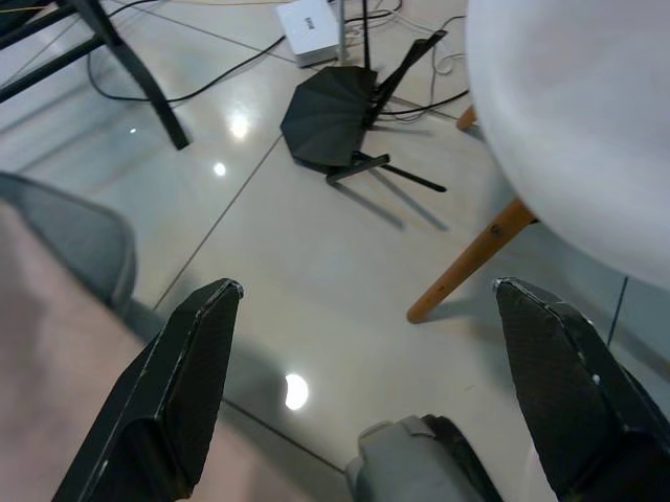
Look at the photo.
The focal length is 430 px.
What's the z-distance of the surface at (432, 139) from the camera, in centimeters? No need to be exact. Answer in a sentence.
The surface at (432, 139) sits 82 cm from the camera.
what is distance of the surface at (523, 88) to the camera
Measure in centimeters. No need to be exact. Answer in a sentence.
Along the camera's viewing axis, the surface at (523, 88) is 25 cm out.
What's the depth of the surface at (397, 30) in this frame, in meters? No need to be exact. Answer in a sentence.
The distance between the lens and the surface at (397, 30) is 0.98 m.
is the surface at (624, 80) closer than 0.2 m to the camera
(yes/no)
No.
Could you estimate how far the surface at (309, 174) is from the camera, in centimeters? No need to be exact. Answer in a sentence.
From the viewpoint of this photo, the surface at (309, 174) is 80 cm away.
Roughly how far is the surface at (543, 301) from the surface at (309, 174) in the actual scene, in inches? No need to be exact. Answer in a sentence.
A string stretched from the surface at (543, 301) to the surface at (309, 174) would measure 29 in.
